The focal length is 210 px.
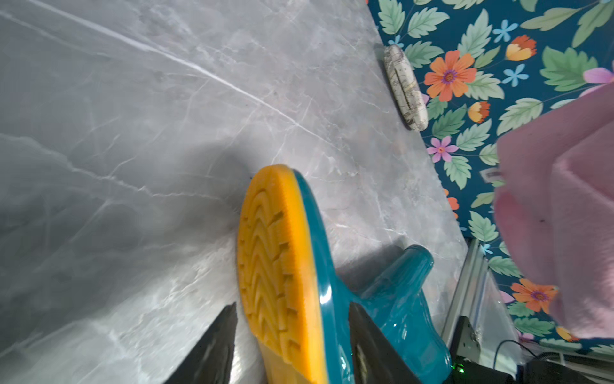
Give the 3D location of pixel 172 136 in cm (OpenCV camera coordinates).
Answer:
(-9.9, -4.2, 17.0)

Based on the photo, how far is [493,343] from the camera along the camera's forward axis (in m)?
0.454

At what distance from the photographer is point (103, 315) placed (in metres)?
0.127

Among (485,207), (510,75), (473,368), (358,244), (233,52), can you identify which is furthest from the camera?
(485,207)

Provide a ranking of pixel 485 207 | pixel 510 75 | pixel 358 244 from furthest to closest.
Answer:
pixel 485 207, pixel 510 75, pixel 358 244

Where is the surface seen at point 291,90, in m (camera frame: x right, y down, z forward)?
(-0.007, -0.116, 0.257)

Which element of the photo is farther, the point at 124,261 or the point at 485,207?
the point at 485,207

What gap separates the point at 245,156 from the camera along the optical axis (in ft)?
0.667

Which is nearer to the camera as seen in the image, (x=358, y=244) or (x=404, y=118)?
(x=358, y=244)

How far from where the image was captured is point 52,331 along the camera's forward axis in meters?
0.115

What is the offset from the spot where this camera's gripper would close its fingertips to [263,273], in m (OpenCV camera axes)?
(-0.020, -0.006, 0.032)

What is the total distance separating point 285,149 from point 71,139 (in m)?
0.163

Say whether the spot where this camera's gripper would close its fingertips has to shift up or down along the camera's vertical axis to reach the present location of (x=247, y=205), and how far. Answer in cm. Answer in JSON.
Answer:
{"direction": "up", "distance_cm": 4.2}

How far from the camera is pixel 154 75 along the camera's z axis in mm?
171

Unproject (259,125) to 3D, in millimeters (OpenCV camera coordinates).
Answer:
(-39, -65, 220)

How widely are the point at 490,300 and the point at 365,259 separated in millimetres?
462

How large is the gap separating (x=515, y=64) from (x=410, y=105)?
20.4 cm

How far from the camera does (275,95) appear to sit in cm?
24.0

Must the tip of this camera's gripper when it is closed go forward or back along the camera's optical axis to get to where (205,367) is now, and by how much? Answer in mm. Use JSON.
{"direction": "back", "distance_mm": 36}

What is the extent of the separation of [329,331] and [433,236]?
375 mm

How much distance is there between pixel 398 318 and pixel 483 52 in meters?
0.488

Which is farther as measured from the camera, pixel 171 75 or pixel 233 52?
pixel 233 52

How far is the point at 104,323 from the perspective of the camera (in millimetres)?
127

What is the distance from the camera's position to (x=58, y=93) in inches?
5.35

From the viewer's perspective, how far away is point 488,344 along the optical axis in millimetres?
435

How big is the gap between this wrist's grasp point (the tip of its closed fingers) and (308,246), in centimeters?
2.8

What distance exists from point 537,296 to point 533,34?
0.526 metres
